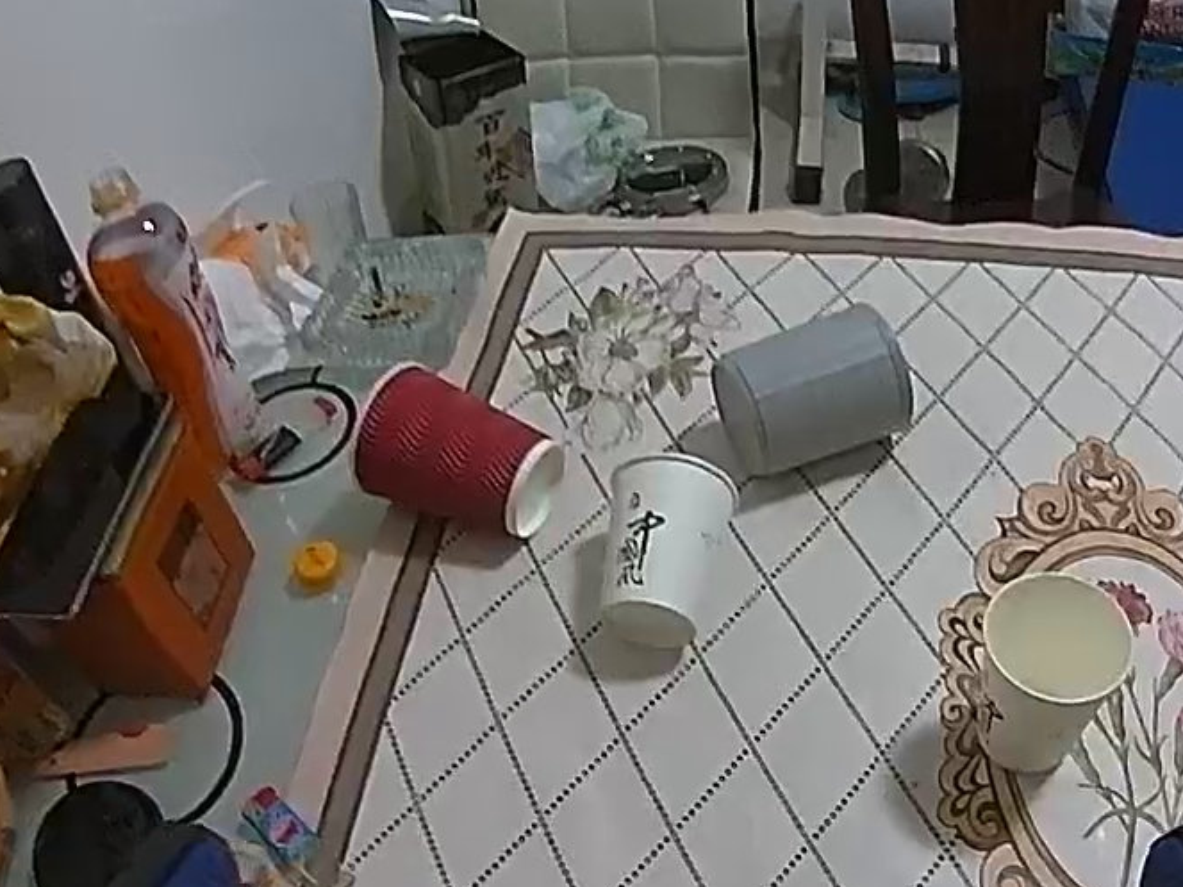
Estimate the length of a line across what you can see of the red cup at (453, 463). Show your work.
Real size ≈ 7.8 cm
Endpoints: (428, 518), (484, 400)
Size in the image = √((484 − 428)² + (518 − 400)²) = 131 px
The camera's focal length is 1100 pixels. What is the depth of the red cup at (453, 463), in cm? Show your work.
Distance from the camera = focal length × real size ÷ size in the image = 1100 × 7.8 ÷ 131 = 65.5 cm
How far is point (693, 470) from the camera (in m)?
0.605
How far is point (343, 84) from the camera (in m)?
1.130
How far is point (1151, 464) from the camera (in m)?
0.673
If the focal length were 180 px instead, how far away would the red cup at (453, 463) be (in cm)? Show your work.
Distance from the camera = focal length × real size ÷ size in the image = 180 × 7.8 ÷ 131 = 10.7 cm
